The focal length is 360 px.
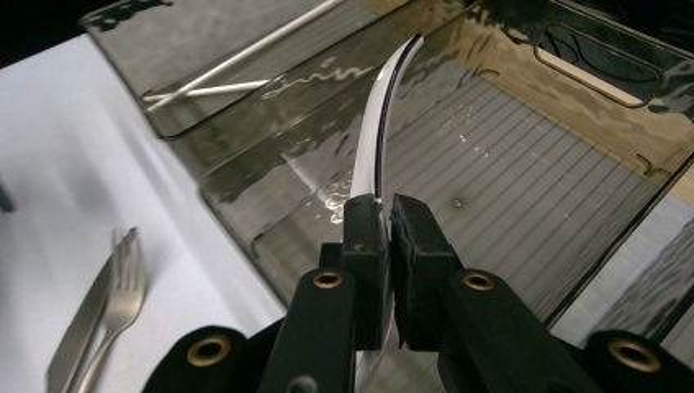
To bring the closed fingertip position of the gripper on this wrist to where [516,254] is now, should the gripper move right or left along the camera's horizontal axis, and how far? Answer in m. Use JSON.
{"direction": "right", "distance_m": 0.098}

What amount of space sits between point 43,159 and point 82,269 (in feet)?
0.409

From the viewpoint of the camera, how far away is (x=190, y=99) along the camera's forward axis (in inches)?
12.43

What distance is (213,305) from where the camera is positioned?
0.222m

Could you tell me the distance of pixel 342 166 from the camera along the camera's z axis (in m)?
0.260

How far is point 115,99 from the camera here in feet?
1.089

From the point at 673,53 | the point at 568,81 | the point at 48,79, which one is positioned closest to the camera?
the point at 673,53

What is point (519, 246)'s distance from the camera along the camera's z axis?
0.737 ft

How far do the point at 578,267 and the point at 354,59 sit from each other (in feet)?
0.632

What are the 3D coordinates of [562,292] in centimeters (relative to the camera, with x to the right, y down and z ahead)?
(12.7, 5.6, 20.7)

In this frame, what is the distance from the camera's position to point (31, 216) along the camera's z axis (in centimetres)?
27.0

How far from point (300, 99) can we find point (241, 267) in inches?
4.60

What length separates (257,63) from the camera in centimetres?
33.7

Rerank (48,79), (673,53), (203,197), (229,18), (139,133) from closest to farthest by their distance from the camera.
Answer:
(203,197)
(673,53)
(139,133)
(229,18)
(48,79)

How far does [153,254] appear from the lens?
245mm

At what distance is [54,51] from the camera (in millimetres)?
381

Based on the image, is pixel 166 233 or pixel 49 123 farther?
pixel 49 123

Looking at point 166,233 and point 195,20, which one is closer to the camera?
point 166,233

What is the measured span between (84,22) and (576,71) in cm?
36.5

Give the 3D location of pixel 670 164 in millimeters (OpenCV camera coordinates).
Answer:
(215, -21, 235)

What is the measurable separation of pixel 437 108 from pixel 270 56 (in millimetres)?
168

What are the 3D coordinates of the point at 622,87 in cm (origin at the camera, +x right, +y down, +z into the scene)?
(18.5, -7.3, 23.6)

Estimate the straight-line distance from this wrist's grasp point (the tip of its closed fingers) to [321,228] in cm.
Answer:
13.4

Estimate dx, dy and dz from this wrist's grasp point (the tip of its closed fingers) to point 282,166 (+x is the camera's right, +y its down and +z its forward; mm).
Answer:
(-48, -25, 105)

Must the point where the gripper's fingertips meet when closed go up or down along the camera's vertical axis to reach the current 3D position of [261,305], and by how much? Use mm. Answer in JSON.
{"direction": "down", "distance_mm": 61}

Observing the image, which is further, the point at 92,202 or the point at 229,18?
the point at 229,18
